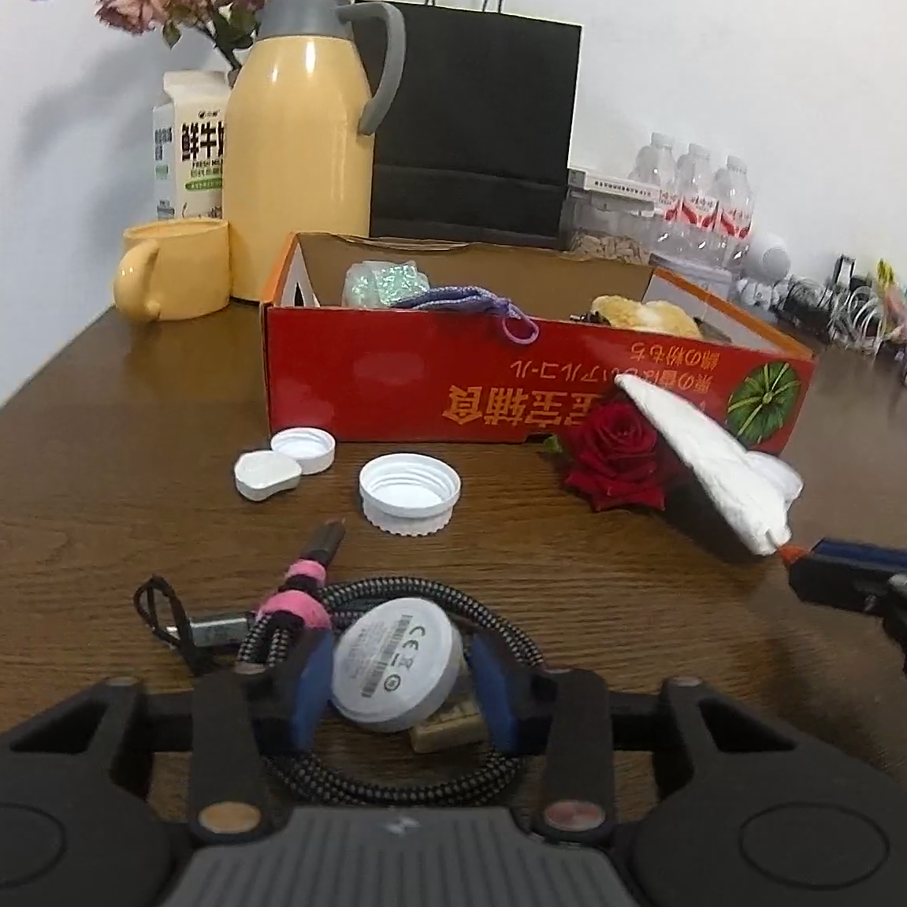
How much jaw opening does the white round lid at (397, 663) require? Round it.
~4 cm
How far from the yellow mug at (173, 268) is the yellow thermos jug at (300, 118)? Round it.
~16 cm
